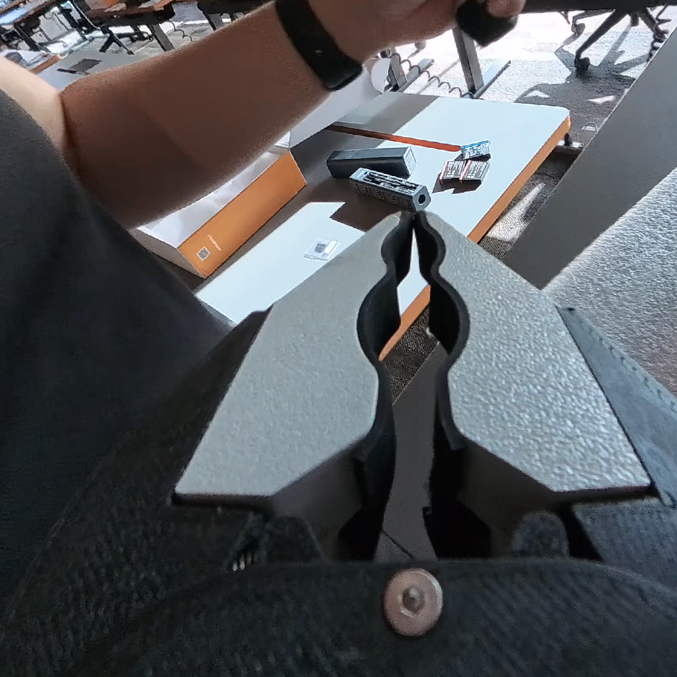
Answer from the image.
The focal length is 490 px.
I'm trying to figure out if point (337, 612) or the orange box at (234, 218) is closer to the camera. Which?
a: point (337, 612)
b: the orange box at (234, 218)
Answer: a
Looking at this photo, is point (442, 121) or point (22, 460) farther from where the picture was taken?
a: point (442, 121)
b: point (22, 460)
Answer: a
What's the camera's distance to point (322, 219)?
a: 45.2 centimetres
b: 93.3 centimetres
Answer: b
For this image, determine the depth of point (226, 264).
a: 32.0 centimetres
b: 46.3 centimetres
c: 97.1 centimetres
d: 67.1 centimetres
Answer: c
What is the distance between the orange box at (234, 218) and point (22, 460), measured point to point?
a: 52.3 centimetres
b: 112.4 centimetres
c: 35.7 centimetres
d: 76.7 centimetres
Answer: d
